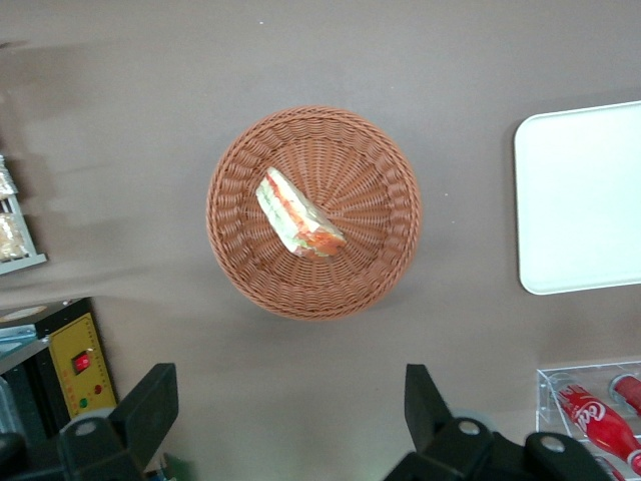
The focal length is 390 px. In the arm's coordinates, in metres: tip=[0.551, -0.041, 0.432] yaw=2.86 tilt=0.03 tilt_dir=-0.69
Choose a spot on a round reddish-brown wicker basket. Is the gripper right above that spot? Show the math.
Round reddish-brown wicker basket: at (348, 167)
Going straight down, the gripper lands at: (319, 246)
Gap right in the image: about 0.038 m
Gap up in the image: about 0.102 m
Image right, in the arm's axes = (cos(yaw), sin(yaw)) = (cos(2.86), sin(2.86)) = (-0.961, 0.278)
Image up, in the arm's axes = (-sin(yaw), cos(yaw)) = (-0.278, -0.961)
Move = gap right * image right + gap up * image up = 0.038 * (-0.961, 0.278) + 0.102 * (-0.278, -0.961) = (-0.065, -0.087) m
New position = tip + move = (0.551, -0.041) + (-0.065, -0.087) = (0.486, -0.128) m
Length of the move = sqrt((-0.065)^2 + (-0.087)^2) = 0.109 m
Lined up (within 0.02 m)? 0.109 >= 0.02, so no
